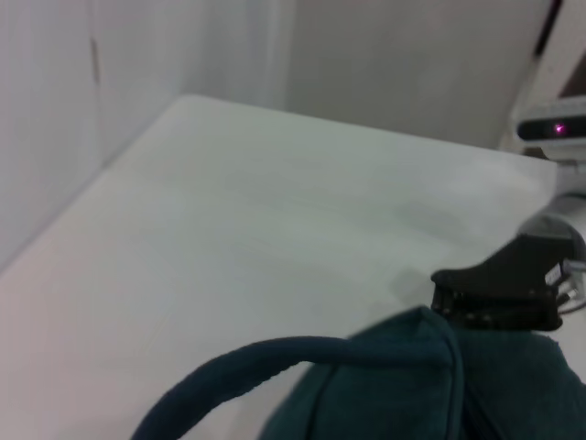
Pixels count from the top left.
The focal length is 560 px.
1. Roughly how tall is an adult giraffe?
About 4.5 to 5.5 metres
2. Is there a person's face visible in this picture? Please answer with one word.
No
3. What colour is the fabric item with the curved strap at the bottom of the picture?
It is a dark teal colour.
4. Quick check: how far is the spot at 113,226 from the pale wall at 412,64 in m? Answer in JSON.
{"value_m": 1.25}
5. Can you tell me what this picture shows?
A dark fabric item with a curved strap sits in front of a wide white surface, with pale walls behind and some black and white equipment on the right.
